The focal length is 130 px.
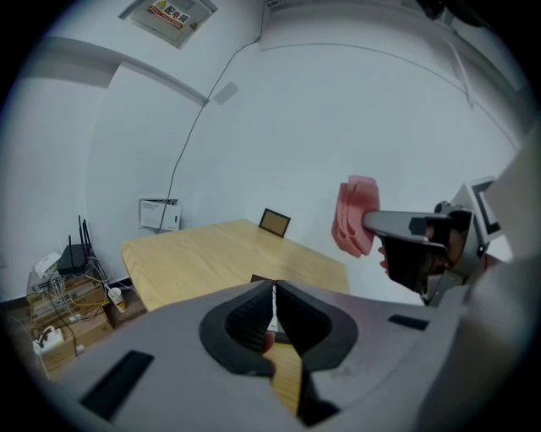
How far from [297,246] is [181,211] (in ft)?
3.17

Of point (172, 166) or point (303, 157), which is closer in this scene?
point (303, 157)

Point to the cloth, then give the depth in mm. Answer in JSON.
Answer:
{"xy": [357, 214], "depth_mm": 146}

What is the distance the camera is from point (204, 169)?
85.9cm

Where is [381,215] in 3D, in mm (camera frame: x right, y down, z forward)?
(128, 0, 121)

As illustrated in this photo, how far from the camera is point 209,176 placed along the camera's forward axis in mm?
844

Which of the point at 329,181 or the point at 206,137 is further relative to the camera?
the point at 206,137

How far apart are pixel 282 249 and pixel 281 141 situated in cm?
55.7

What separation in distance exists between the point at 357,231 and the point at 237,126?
919 millimetres

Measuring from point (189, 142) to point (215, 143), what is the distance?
21.7cm

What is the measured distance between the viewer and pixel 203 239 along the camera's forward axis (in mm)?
403

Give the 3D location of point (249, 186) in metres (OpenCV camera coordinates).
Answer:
(-0.124, -0.173, 0.721)

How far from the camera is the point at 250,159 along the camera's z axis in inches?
27.95

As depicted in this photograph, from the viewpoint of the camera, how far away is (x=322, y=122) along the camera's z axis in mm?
540

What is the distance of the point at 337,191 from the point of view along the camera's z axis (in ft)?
1.78

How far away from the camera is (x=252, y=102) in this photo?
68.4 centimetres

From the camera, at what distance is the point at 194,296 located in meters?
0.20

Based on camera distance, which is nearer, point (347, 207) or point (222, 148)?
point (347, 207)
